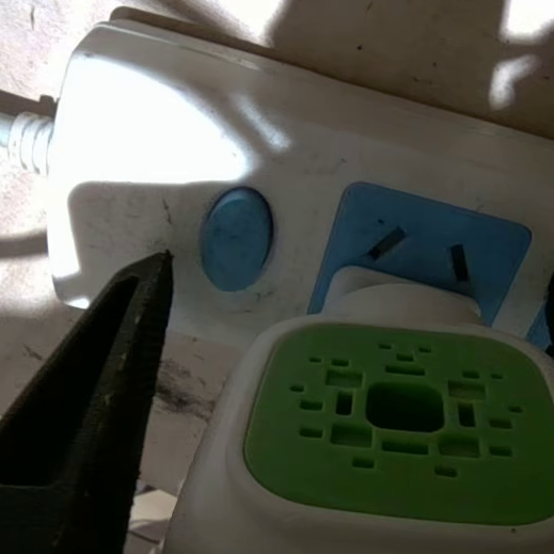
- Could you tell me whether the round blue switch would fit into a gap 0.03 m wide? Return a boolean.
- True
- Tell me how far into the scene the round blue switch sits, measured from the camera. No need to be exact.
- Around 0.13 m.
